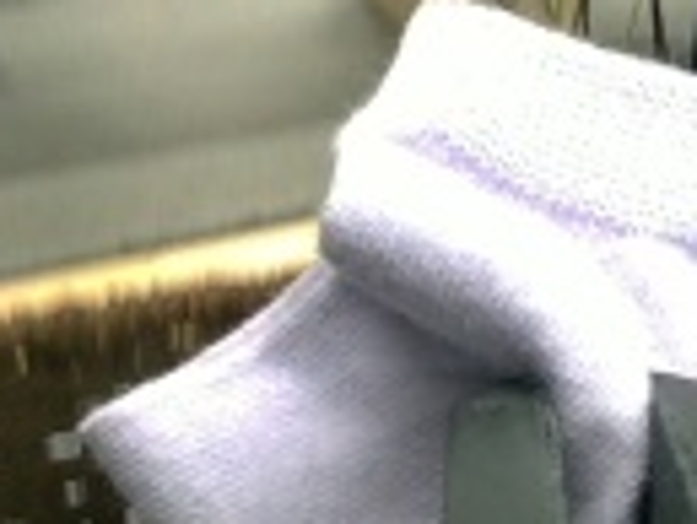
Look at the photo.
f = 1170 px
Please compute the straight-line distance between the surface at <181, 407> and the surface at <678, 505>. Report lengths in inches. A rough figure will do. around 2 inches
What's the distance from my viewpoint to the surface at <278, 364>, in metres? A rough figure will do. around 0.12 metres
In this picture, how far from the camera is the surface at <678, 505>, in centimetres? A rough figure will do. around 9 centimetres
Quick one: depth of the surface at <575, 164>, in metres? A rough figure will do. around 0.12 metres
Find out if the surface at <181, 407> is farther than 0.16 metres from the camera no
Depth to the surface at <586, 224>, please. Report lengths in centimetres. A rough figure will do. around 12 centimetres
